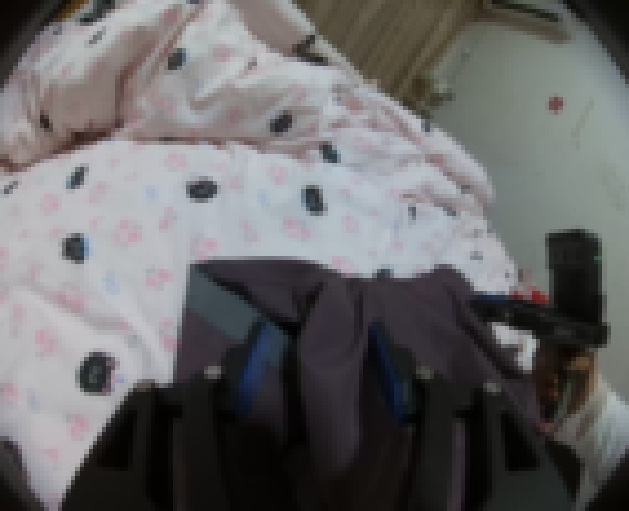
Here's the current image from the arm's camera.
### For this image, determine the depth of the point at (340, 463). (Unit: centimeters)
7.6 centimeters.

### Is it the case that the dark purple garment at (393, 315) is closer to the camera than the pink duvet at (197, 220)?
Yes.

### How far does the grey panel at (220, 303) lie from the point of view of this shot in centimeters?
13.0 centimeters.

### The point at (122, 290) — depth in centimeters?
12.8 centimeters.

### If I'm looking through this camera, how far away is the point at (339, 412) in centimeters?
9.0 centimeters.

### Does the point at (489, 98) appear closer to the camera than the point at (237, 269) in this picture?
No.

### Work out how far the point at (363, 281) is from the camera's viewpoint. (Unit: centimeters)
15.5 centimeters.

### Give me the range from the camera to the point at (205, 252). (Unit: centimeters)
17.9 centimeters.

